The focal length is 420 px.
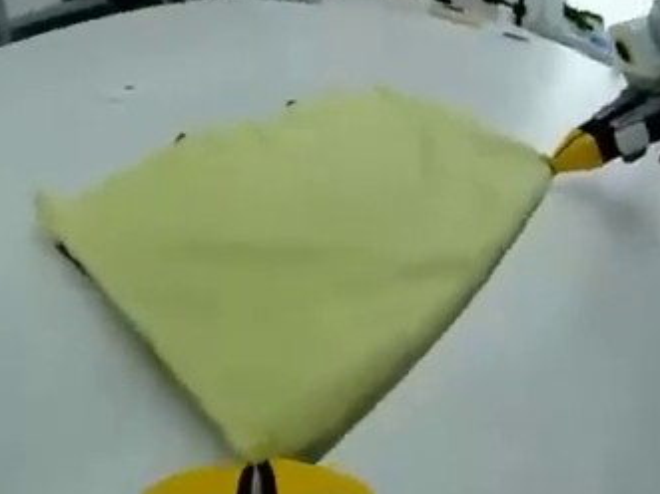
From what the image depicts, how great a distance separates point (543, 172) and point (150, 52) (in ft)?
1.689

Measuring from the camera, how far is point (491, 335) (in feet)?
0.645

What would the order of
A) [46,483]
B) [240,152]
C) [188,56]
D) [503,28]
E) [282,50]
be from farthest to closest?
[503,28] → [282,50] → [188,56] → [240,152] → [46,483]

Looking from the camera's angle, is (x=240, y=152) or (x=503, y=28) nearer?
(x=240, y=152)

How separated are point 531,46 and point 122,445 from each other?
1438mm

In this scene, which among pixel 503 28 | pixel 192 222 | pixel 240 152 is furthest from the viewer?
pixel 503 28

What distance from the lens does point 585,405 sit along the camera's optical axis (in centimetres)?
17.1

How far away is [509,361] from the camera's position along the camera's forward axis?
18.5 centimetres

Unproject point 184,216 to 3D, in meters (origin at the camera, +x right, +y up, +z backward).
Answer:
(-0.079, 0.018, -0.221)

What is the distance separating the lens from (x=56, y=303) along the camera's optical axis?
0.558 feet

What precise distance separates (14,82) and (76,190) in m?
0.360

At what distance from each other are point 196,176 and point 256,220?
61 mm

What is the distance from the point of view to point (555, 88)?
691mm

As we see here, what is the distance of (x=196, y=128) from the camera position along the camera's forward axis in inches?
12.77

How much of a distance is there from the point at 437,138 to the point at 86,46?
0.576m

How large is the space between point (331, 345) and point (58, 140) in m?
0.290

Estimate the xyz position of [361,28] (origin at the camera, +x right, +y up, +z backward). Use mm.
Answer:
(78, 437, -770)

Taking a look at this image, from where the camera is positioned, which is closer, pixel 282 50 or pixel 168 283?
pixel 168 283

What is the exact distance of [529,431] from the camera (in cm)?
15.7

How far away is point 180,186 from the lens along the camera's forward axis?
24.4 centimetres

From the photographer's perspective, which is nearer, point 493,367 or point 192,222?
point 493,367

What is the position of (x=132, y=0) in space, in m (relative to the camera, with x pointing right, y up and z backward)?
(-0.916, 1.256, -1.679)

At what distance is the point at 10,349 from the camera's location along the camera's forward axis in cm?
14.5
